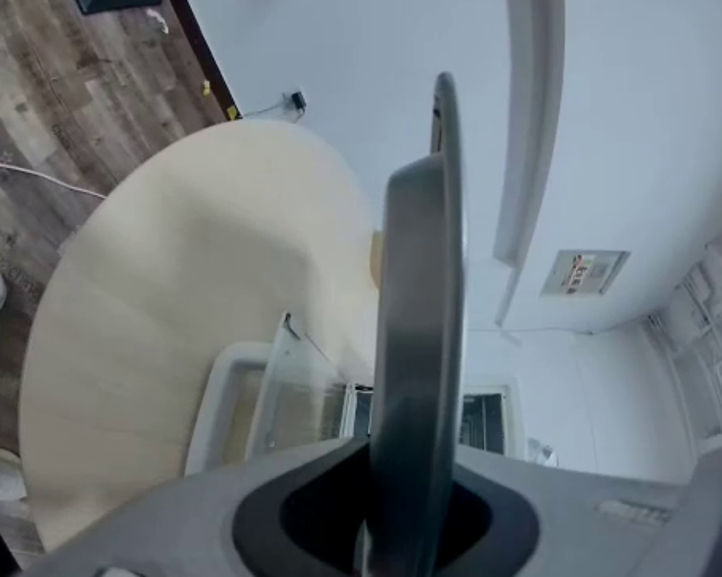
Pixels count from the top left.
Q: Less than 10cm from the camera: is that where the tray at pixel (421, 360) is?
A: Yes
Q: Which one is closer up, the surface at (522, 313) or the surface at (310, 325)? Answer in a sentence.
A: Between the surface at (522, 313) and the surface at (310, 325), the one more in the foreground is the surface at (310, 325).
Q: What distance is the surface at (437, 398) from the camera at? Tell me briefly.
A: The surface at (437, 398) lies at roughly 6.0cm from the camera.
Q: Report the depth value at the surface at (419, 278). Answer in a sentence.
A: In this image, the depth of the surface at (419, 278) is roughly 6.9cm.
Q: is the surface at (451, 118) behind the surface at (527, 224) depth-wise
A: No
